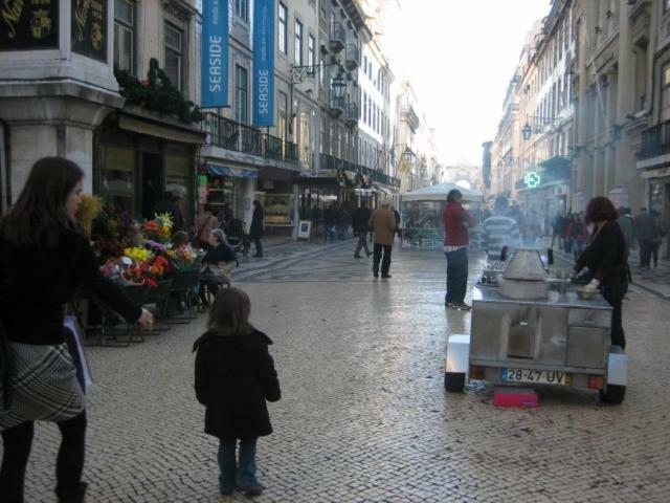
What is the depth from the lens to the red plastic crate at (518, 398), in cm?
559.8
